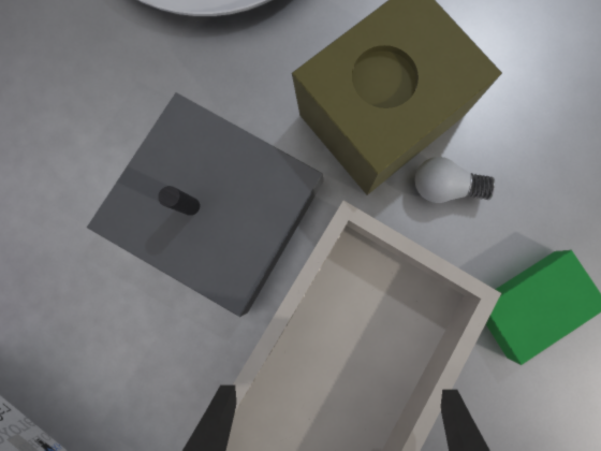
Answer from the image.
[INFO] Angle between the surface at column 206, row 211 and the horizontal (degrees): 0°
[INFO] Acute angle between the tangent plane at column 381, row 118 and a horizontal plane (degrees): 0°
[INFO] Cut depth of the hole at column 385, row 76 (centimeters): 0.5 cm
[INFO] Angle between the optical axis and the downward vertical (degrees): 7°
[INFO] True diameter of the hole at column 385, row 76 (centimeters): 2.7 cm
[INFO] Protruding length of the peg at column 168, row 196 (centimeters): 2.8 cm
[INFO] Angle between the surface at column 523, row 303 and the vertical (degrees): 90°
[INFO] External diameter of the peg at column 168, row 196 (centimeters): 0.8 cm
